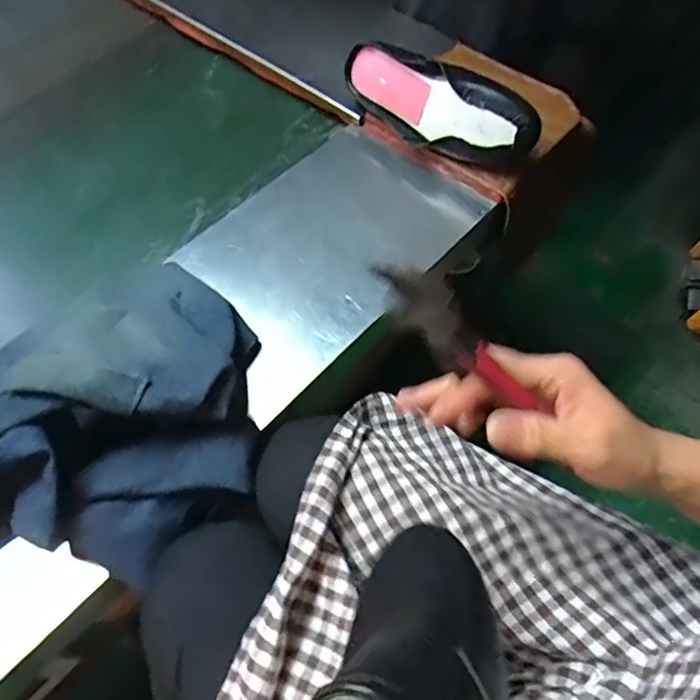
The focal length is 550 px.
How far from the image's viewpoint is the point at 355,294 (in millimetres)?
634

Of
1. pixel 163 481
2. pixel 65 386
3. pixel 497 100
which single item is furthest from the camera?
pixel 497 100

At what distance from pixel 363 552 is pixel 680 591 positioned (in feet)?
0.75

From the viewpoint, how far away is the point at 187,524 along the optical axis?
0.48 m

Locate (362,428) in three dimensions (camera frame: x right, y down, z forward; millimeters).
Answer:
(11, 66, 461)

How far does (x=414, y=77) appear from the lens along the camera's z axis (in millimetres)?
693

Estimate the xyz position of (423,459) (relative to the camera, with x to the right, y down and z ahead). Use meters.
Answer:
(0.061, 0.092, 0.459)

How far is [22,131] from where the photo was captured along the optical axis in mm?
788

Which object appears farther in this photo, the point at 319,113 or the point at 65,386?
the point at 319,113

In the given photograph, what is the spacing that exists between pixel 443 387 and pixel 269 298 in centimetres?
35.9

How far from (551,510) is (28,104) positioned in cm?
85.3

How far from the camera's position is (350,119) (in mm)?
785

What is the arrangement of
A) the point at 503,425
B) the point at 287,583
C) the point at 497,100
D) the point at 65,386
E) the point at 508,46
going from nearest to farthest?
1. the point at 503,425
2. the point at 287,583
3. the point at 65,386
4. the point at 497,100
5. the point at 508,46

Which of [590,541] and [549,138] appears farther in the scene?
[549,138]

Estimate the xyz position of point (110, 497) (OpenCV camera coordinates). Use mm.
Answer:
(-208, 128, 480)

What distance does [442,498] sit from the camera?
1.371ft

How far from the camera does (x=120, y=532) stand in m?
0.48

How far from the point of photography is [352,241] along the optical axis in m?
0.68

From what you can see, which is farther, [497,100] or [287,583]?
[497,100]

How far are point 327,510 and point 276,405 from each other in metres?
0.21

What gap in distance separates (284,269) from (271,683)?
1.416ft

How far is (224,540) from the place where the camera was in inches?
18.73

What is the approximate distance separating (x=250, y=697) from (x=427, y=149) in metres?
0.63
